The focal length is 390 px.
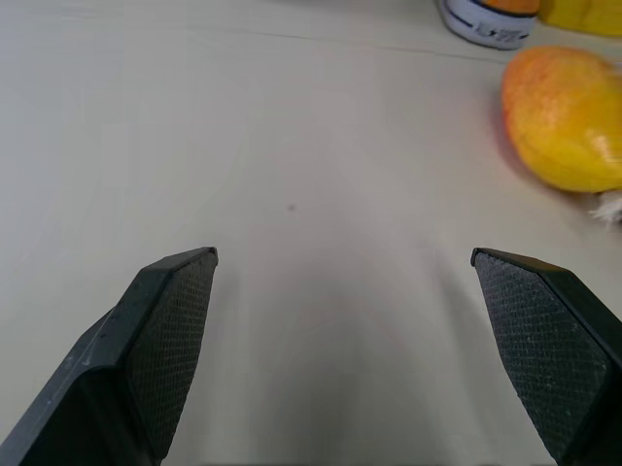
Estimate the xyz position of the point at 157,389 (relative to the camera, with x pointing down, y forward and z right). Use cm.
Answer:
(2.7, 6.7, -2.7)

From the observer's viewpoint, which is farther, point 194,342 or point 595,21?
point 595,21

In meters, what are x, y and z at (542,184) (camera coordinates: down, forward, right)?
(-0.025, 0.193, 0.117)

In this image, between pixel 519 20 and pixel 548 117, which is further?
pixel 519 20

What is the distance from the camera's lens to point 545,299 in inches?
2.81

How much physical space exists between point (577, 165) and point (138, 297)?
0.189 metres

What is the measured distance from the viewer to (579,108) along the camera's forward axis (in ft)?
0.575

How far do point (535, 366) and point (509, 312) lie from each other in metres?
0.014

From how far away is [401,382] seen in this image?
114 mm

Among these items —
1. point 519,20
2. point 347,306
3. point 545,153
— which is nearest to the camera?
point 347,306

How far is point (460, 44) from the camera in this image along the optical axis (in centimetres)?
30.9

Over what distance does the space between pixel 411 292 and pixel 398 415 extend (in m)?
0.044

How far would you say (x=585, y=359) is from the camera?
0.200 ft

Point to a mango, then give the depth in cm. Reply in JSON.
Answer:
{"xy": [566, 116], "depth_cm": 17.7}

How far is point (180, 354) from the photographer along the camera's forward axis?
77 mm

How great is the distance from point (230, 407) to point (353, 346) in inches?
1.64

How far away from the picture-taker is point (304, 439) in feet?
0.324

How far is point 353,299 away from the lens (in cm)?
13.2
